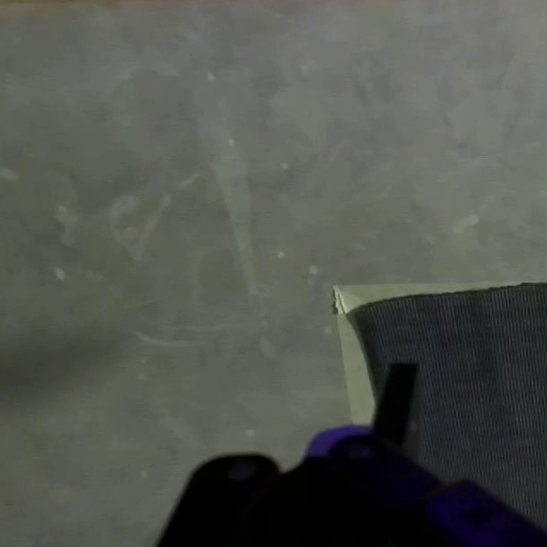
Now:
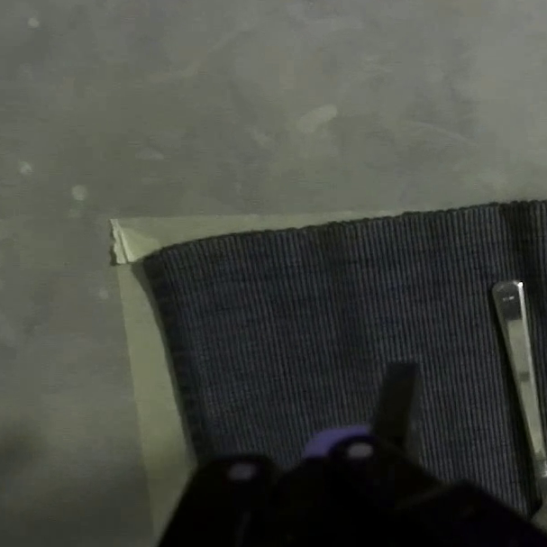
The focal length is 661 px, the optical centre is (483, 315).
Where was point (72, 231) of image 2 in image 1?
[309, 292]
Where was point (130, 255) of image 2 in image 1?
[345, 308]
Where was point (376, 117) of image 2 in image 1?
[505, 222]
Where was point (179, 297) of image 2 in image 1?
[376, 334]
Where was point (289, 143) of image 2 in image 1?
[447, 239]
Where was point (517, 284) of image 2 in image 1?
out of view
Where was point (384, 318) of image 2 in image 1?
[508, 350]
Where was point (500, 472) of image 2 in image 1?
out of view
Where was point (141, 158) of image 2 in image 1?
[352, 248]
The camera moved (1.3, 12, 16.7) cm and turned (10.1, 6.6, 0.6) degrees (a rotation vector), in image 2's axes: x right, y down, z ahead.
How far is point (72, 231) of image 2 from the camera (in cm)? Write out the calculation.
Same point in image 1: (309, 292)
Lens distortion: small
Corrected for the turn = (309, 292) rotated by (-10.1, -6.6, -0.6) degrees = (223, 413)
Disparity in y = 413 - 231 = 182 px
Pixels from centre = 413 - 315 = 98 px
Depth = (focal length * move down - pixels from centre * move ahead) / disparity = (661 * 12 - 98 * 16.7) / 182 = (7932 - 1636.6) / 182 = 6295.4 / 182 = 34.6 cm
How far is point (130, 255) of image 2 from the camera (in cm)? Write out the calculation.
Same point in image 1: (345, 308)
Lens distortion: small
Corrected for the turn = (345, 308) rotated by (-10.1, -6.6, -0.6) degrees = (261, 429)
Disparity in y = 429 - 255 = 174 px
Pixels from centre = 429 - 315 = 114 px
Depth = (focal length * move down - pixels from centre * move ahead) / disparity = (661 * 12 - 114 * 16.7) / 174 = (7932 - 1903.8) / 174 = 6028.2 / 174 = 34.6 cm
